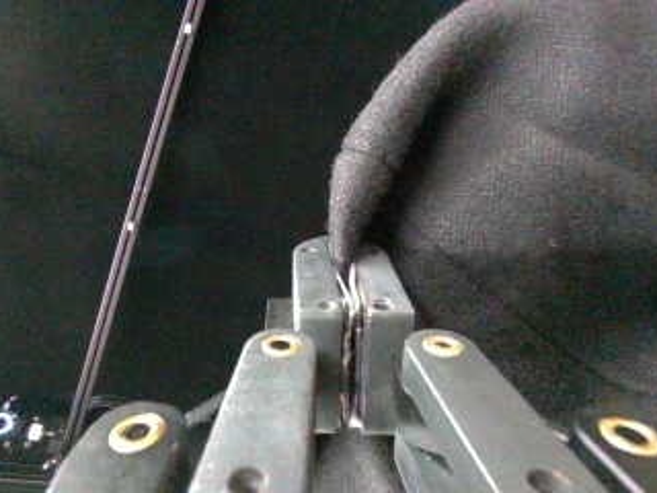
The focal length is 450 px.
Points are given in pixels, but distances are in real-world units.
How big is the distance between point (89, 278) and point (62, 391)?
1.131 feet

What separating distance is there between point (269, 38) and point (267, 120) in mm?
216

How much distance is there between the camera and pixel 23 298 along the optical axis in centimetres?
112.0

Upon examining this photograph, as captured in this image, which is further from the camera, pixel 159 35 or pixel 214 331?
pixel 214 331

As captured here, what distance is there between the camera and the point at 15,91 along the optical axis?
1.016m

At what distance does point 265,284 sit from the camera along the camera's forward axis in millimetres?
1345

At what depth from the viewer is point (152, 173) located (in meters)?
1.136

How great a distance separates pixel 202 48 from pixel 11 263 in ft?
2.454

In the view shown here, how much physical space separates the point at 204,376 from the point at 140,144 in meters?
0.707

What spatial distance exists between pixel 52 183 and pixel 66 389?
0.581 m

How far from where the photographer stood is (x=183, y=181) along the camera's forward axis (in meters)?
1.196

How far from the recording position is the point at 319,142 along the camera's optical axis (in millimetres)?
1305

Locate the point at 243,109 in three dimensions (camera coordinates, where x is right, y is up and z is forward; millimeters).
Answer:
(-235, 375, 1212)

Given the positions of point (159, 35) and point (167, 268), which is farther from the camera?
point (167, 268)

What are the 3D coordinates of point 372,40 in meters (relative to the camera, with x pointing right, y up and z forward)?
(0.124, 0.593, 1.288)

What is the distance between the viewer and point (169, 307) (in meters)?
1.258

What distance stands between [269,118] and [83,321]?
30.15 inches

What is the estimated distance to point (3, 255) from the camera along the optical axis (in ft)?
3.544

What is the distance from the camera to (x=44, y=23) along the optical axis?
3.308 feet

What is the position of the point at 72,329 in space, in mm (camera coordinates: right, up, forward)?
(-705, -230, 1179)

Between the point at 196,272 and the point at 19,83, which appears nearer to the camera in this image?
the point at 19,83
